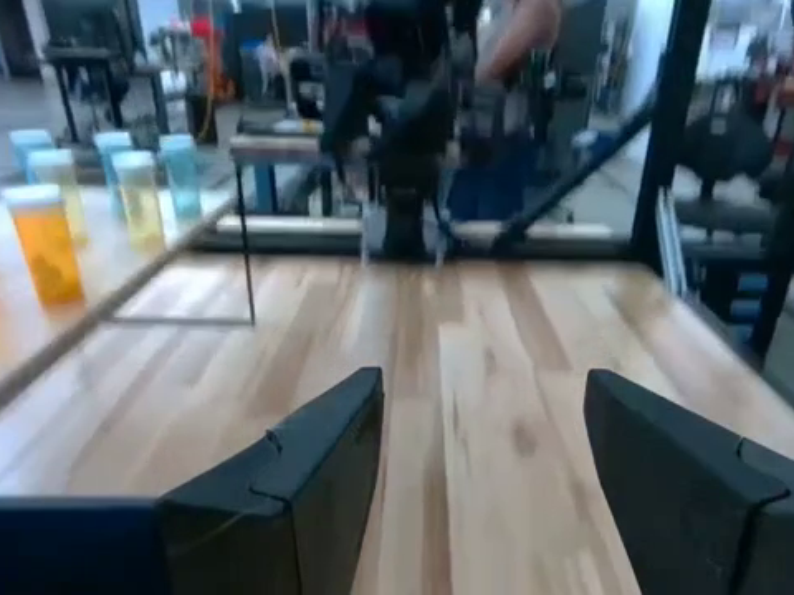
how long the yellow bottle near (35, 200) is?
~64mm.
